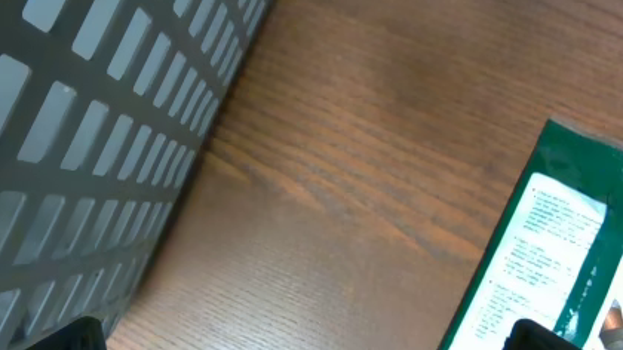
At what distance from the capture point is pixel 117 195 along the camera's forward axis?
21.4 centimetres

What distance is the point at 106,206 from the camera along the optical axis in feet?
0.680

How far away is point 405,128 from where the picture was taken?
13.64 inches

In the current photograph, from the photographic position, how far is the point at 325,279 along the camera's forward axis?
13.32 inches

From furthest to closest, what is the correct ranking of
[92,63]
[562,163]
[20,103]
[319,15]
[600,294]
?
[319,15]
[562,163]
[600,294]
[92,63]
[20,103]

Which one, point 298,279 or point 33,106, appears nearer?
point 33,106

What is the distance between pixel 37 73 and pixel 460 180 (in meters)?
0.277

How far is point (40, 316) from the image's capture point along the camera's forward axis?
0.194 metres

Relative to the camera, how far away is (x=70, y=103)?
0.489 ft

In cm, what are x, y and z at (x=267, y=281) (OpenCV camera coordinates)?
(-3.1, 7.5, 34.1)

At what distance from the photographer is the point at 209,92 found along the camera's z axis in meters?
0.281

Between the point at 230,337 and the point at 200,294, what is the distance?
0.037 m

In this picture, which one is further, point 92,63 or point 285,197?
point 285,197

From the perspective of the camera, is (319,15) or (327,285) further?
(319,15)

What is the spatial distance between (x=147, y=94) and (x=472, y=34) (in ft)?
0.815

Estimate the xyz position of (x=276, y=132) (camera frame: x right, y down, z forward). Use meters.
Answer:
(-0.026, -0.031, 0.354)

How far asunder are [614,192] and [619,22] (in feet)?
0.400

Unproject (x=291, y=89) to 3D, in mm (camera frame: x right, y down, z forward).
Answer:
(-15, -63, 357)

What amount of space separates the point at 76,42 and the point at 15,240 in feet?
0.221

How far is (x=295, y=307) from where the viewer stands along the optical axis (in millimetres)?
338

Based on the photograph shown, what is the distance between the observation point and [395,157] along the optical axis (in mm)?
344

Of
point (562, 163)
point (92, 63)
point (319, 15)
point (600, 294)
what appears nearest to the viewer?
point (92, 63)

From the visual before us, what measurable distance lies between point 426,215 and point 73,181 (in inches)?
9.30
